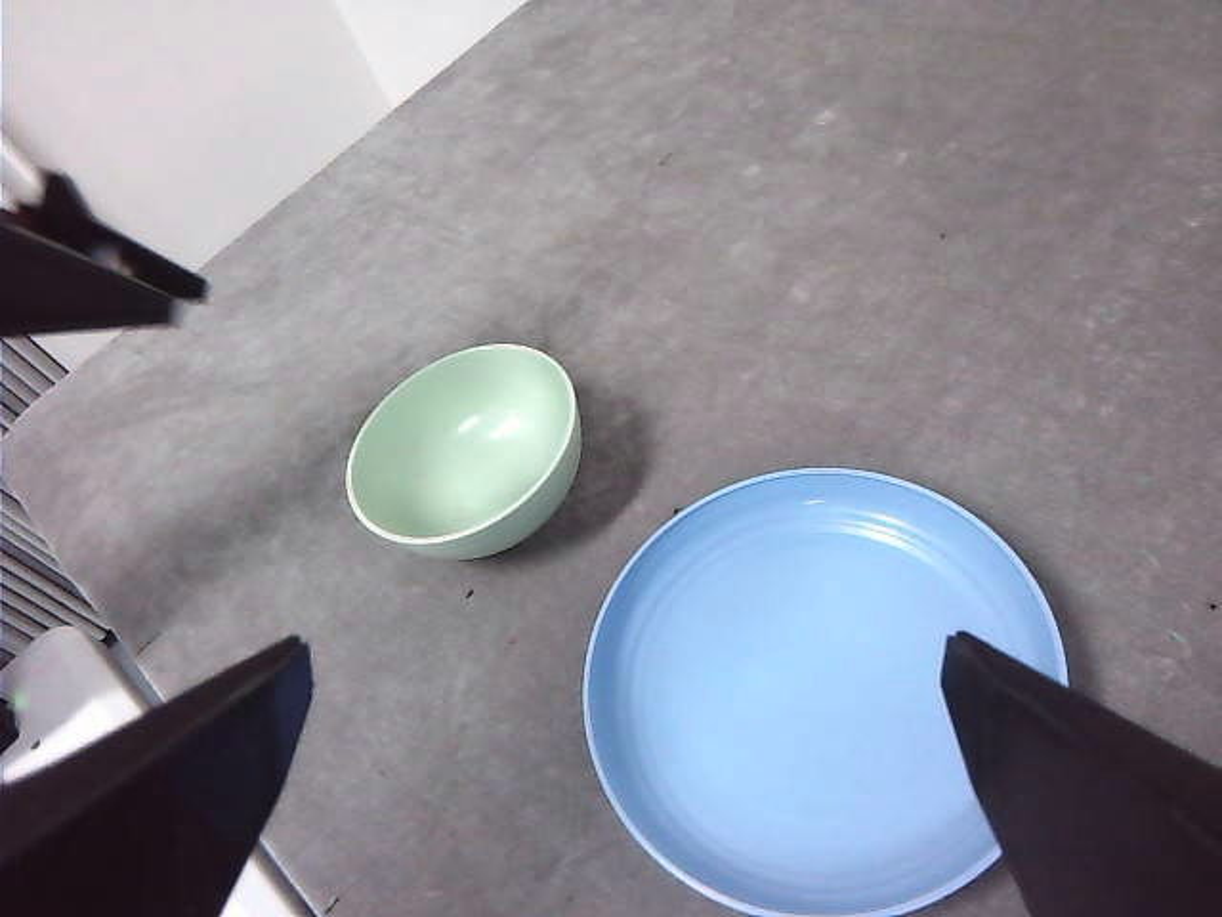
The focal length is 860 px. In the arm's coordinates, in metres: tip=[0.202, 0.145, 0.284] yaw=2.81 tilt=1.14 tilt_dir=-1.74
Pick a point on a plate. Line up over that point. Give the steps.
Plate: at (825, 690)
Where the gripper would land: below the picture
Offset right in the picture: about 0.006 m
Offset up in the picture: about 0.117 m
Picture right, in the arm's axes = (cos(yaw), sin(yaw)) = (cos(2.81), sin(2.81)) = (-0.946, 0.326)
Picture up, in the arm's axes = (-sin(yaw), cos(yaw)) = (-0.326, -0.946)
Move = offset right * picture right + offset up * picture up = 0.006 * (-0.946, 0.326) + 0.117 * (-0.326, -0.946) = (-0.044, -0.109) m
Target = tip + move = (0.202, 0.145) + (-0.044, -0.109) = (0.158, 0.036) m
Distance to move = sqrt((-0.044)^2 + (-0.109)^2) = 0.118 m
Already lined up (within 0.02 m)? 0.118 >= 0.02, so no
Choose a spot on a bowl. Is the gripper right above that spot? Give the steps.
Bowl: at (463, 453)
Where the gripper would land: below the picture
Offset right in the picture: about -0.185 m
Offset up in the picture: about 0.293 m
Picture right, in the arm's axes = (cos(yaw), sin(yaw)) = (cos(2.81), sin(2.81)) = (-0.946, 0.326)
Picture up, in the arm's axes = (-sin(yaw), cos(yaw)) = (-0.326, -0.946)
Move = offset right * picture right + offset up * picture up = -0.185 * (-0.946, 0.326) + 0.293 * (-0.326, -0.946) = (0.079, -0.337) m
Target = tip + move = (0.202, 0.145) + (0.079, -0.337) = (0.281, -0.192) m
Distance to move = sqrt(0.079^2 + (-0.337)^2) = 0.346 m
Lined up (within 0.02 m)? 0.346 >= 0.02, so no
